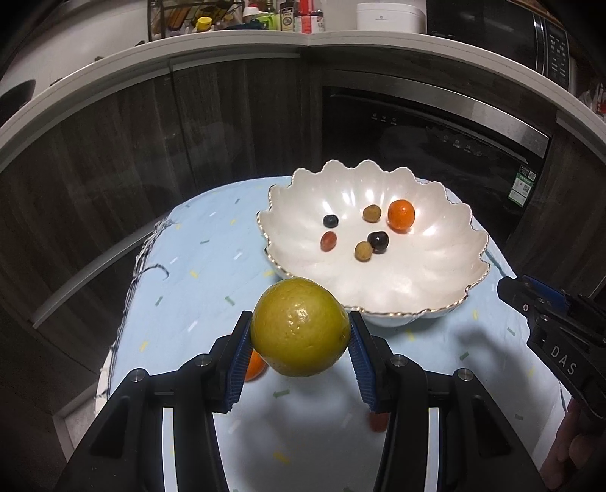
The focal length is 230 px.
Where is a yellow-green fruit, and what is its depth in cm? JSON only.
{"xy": [299, 327], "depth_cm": 8.9}
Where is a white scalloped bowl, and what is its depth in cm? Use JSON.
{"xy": [428, 268], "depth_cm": 26.5}
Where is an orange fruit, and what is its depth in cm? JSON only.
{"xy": [400, 212], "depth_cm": 29.6}
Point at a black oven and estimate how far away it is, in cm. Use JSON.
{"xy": [455, 140], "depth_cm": 36.8}
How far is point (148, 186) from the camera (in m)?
0.409
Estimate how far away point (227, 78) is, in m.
0.385
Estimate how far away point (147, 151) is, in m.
0.365
